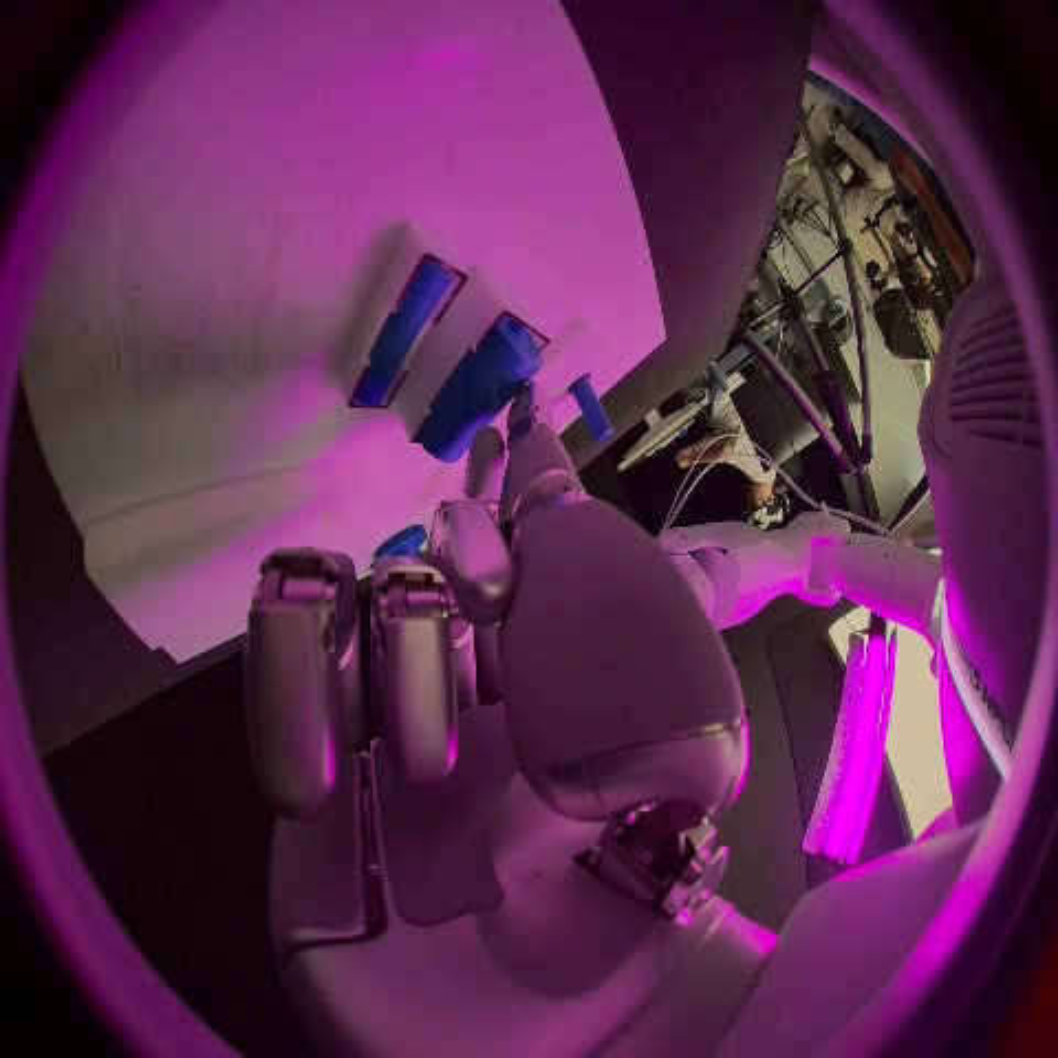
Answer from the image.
pixel of the long blue block - 474,391
